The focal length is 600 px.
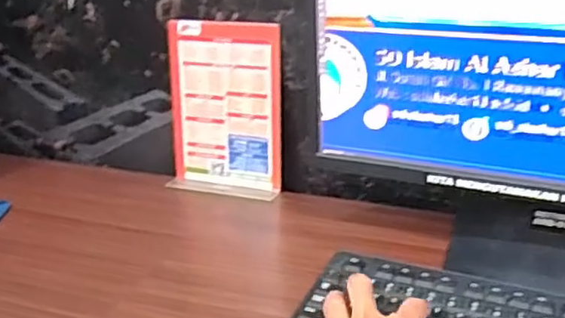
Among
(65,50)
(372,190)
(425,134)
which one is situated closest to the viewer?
(425,134)

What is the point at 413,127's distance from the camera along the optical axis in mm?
596

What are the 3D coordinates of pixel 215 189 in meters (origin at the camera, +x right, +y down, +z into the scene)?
(-0.089, 0.040, 0.809)

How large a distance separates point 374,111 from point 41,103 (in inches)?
21.06

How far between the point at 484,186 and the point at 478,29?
0.503ft

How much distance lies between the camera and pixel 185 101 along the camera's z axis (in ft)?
2.590

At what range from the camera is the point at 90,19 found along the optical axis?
0.818m

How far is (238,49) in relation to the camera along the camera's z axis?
74.3 cm

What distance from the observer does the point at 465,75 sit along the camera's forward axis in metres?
0.554

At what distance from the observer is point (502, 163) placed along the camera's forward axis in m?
0.566

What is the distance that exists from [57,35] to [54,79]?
0.065 metres

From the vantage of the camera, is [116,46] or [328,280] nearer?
[328,280]

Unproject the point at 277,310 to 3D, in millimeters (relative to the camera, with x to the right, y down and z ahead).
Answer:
(-4, 144, 581)

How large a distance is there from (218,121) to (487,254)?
0.368 m

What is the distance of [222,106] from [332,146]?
192 millimetres

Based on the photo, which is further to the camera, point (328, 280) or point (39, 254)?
point (39, 254)

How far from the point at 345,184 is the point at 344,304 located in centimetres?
33.0

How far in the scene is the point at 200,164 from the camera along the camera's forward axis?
814 millimetres

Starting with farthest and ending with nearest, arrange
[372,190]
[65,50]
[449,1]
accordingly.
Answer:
[65,50]
[372,190]
[449,1]

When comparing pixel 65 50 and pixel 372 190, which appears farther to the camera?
pixel 65 50

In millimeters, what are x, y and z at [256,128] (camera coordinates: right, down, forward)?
(-33, -38, 764)

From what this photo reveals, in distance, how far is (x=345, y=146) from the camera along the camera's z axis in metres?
0.634

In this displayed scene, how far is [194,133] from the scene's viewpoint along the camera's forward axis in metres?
0.802
